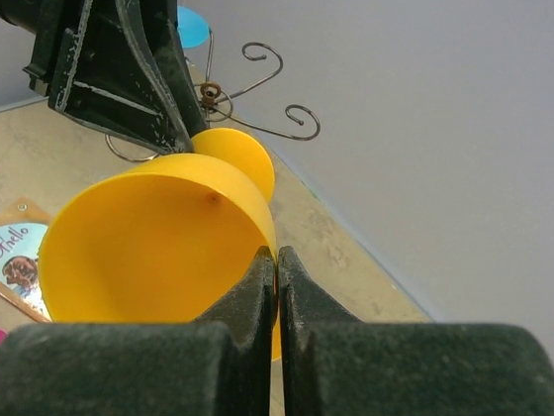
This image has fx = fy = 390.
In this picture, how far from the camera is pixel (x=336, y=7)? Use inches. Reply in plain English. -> The range from the camera to pixel (x=336, y=7) is 25.0 inches.
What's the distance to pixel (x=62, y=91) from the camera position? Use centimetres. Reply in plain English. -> The range from the camera to pixel (x=62, y=91) is 22.0 centimetres.
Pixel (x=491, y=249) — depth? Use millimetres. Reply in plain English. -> The range from the camera to pixel (x=491, y=249) is 630 millimetres.
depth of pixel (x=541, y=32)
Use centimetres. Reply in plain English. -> Pixel (x=541, y=32) lies at roughly 46.7 centimetres from the camera.
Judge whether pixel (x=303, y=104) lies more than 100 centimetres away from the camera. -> No
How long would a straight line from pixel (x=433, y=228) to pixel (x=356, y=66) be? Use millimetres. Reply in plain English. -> From pixel (x=433, y=228) to pixel (x=356, y=66) it is 312 millimetres.
